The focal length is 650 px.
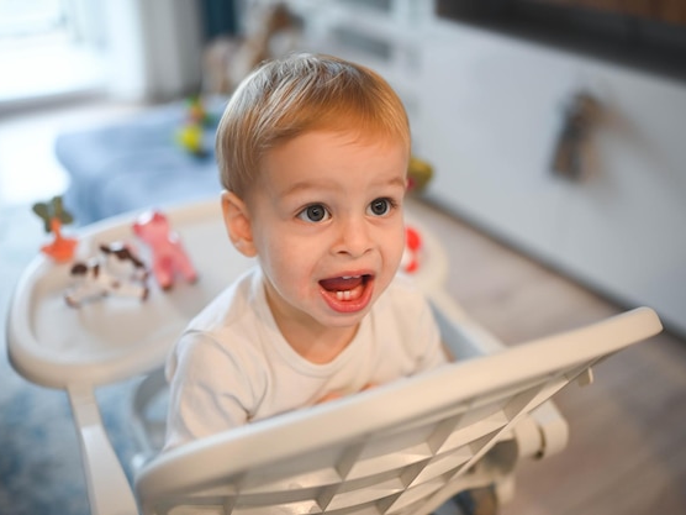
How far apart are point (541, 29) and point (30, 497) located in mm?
1622

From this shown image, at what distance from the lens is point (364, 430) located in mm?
381

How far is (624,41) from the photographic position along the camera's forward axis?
5.52ft

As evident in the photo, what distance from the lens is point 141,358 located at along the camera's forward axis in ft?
2.71

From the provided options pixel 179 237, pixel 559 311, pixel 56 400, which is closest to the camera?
pixel 179 237

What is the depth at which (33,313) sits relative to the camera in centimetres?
90

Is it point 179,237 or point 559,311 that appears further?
point 559,311

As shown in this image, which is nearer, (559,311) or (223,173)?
(223,173)

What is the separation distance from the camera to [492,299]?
1639mm

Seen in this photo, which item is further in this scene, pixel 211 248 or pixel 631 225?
pixel 631 225

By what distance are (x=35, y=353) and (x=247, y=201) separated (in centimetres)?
39

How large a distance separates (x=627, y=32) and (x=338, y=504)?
1591mm

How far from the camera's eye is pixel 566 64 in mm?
1513

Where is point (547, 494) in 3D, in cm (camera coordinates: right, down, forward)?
(35, 41, 111)

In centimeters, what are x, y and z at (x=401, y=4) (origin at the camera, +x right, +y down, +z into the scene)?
(17, -74, 189)

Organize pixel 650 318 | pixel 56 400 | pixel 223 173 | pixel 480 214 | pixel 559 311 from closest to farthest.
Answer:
pixel 650 318 → pixel 223 173 → pixel 56 400 → pixel 559 311 → pixel 480 214

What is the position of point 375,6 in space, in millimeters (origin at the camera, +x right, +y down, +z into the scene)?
(101, -776, 2016)

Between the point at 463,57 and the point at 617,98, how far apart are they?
0.47 meters

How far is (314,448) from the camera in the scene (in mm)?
379

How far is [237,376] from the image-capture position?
65 cm

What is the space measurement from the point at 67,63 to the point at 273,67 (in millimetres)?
2867

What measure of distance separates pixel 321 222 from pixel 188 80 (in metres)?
2.65

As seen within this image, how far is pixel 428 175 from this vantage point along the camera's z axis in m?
1.15
